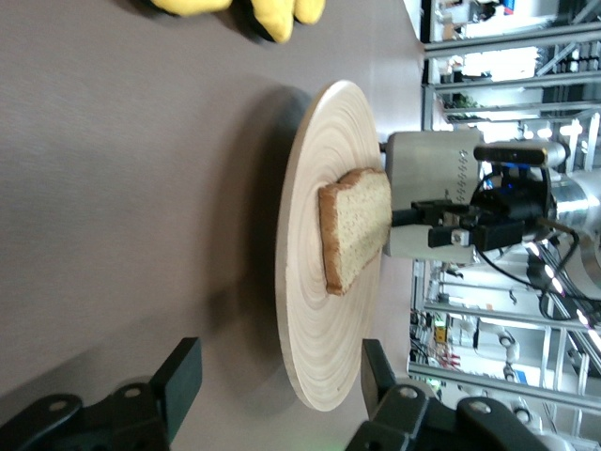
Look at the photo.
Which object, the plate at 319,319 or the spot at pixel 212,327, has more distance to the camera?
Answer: plate at 319,319
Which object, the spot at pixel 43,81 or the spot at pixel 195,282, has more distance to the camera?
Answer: spot at pixel 195,282
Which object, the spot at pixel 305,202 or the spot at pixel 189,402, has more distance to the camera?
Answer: spot at pixel 305,202
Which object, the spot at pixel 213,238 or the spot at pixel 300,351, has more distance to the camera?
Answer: spot at pixel 300,351
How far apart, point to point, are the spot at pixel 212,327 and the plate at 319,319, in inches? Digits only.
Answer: 6.1
